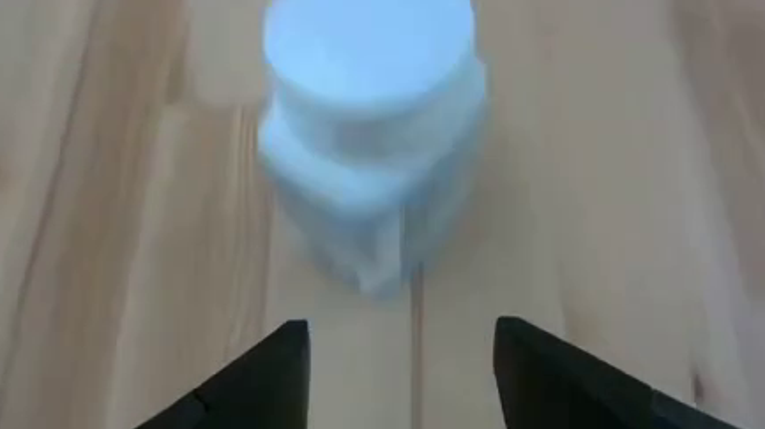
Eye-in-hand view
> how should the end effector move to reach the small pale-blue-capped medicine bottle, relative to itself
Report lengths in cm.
Left 0.6 cm, up 4.2 cm, forward 0.5 cm.
